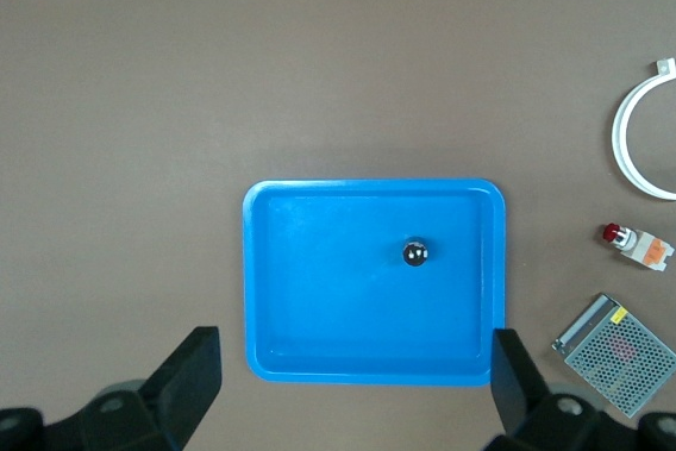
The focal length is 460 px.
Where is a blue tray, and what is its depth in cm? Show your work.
Location: (339, 311)
Edge pixels: (244, 282), (504, 282)
Size in the image = 504 - 244 = 260 px
True size ≈ 33.2 cm
Depth = focal length * true size / size in the image = 460 * 33.2 / 260 = 58.7 cm
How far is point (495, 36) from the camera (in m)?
0.599
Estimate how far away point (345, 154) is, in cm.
61.3
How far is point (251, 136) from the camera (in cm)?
61.8
